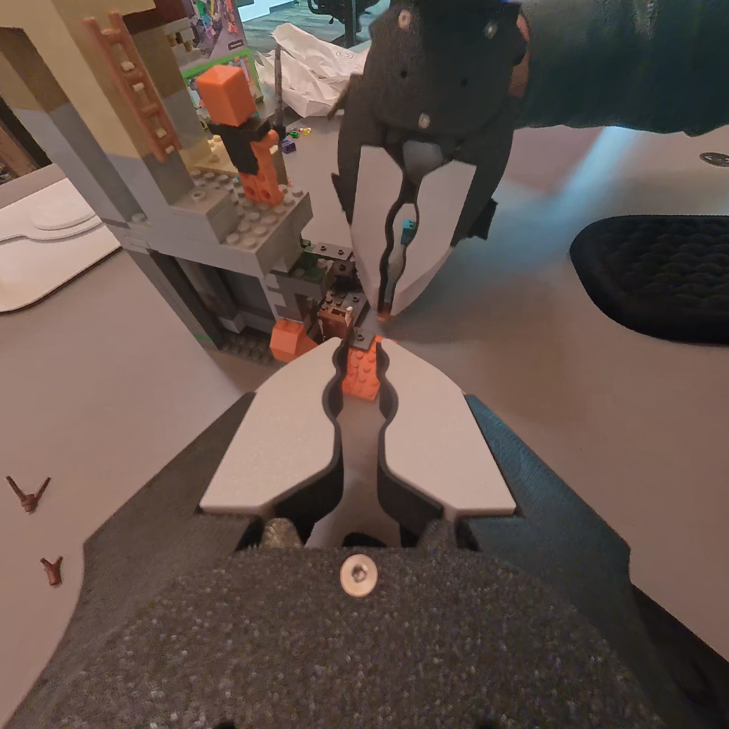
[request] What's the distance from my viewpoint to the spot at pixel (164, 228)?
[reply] ~127 mm
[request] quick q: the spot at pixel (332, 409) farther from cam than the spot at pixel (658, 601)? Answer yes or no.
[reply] no
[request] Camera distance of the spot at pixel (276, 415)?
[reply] ~85 mm
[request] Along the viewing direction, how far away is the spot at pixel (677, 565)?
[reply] ~139 mm
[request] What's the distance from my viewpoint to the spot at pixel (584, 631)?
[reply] ~44 mm
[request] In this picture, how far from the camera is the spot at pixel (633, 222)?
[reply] ~252 mm
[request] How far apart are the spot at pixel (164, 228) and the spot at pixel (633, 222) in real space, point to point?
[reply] ~335 mm
